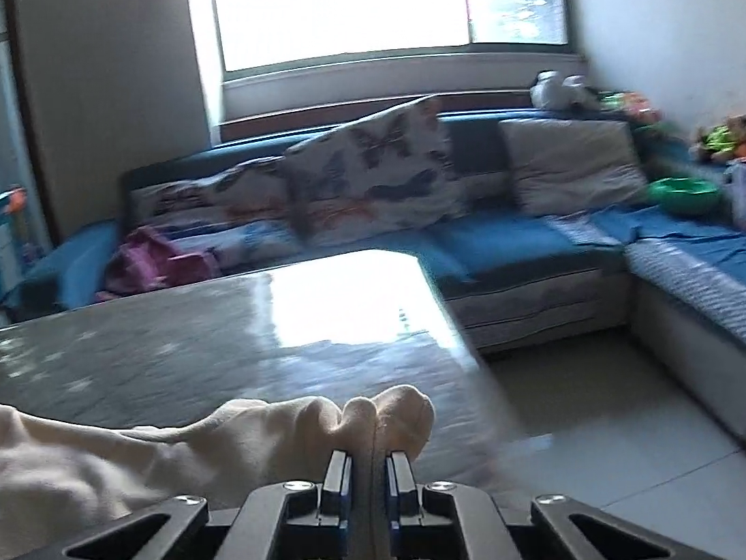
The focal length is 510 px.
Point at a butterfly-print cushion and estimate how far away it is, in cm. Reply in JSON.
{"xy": [375, 174], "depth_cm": 180.9}
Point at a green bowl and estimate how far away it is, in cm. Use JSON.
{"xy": [682, 196], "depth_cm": 153.4}
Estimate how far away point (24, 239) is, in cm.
318.1
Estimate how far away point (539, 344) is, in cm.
163.2
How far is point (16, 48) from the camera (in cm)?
151.5
